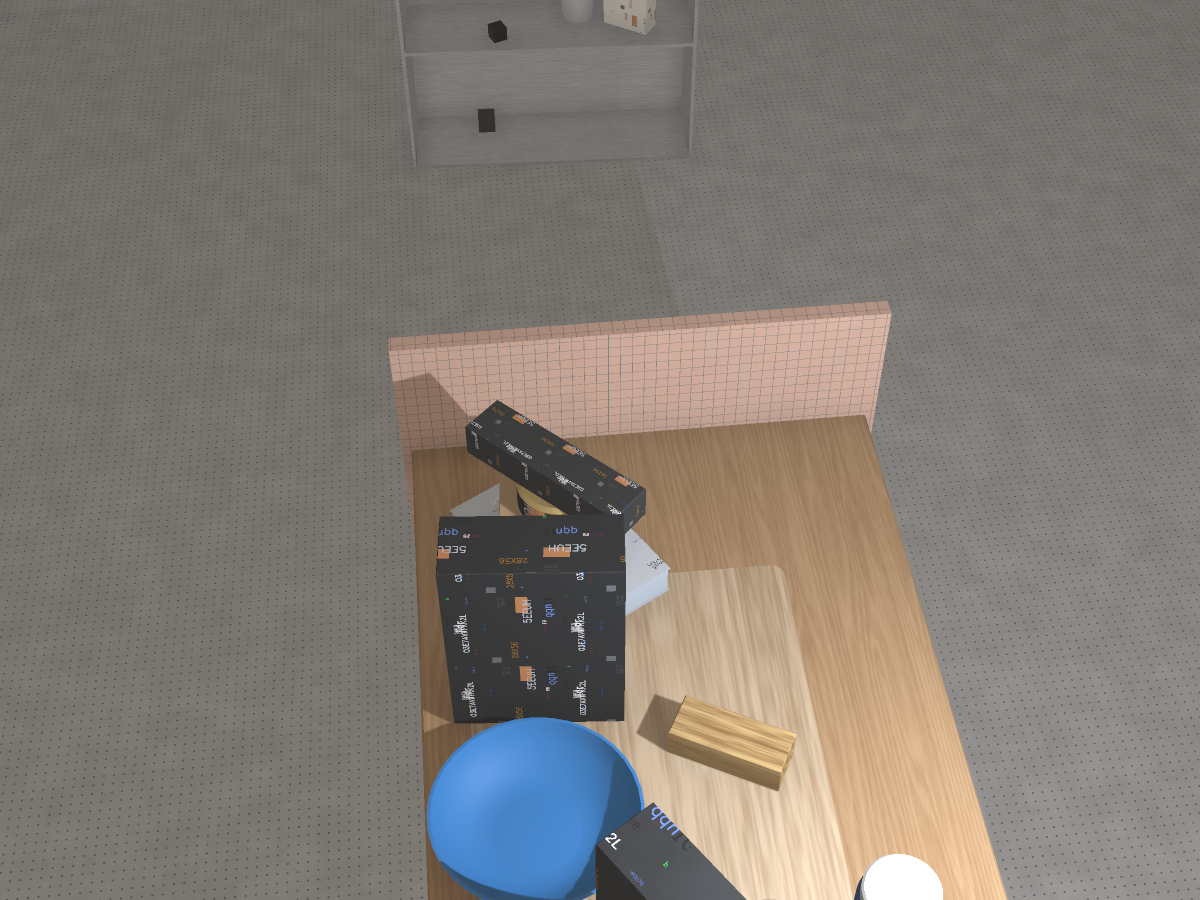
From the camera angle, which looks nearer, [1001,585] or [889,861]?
[889,861]

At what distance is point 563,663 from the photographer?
58.78 inches

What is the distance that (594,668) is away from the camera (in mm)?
1500

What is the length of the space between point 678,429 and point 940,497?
1032 millimetres

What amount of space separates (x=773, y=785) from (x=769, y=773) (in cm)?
1.8

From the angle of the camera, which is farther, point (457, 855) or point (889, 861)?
point (457, 855)

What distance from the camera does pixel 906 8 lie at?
12.183 feet

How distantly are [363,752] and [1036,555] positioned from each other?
1.108 metres

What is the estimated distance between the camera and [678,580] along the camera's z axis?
1.679 meters

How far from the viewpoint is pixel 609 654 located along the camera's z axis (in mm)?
1484

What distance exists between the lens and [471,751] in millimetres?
1502

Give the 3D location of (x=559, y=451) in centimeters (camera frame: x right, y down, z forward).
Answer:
(-3.9, 0.1, 158.2)

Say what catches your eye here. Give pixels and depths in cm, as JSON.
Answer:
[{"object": "box", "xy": [552, 466], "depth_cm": 156.9}, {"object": "bowl", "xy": [530, 809], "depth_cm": 149.7}]

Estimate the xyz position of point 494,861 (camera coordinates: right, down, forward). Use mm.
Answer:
(-94, 365, 1461)

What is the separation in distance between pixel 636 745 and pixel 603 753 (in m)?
0.054

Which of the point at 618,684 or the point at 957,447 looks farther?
the point at 957,447

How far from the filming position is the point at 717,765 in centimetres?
152.2

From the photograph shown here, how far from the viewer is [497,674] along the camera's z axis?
1.504 metres
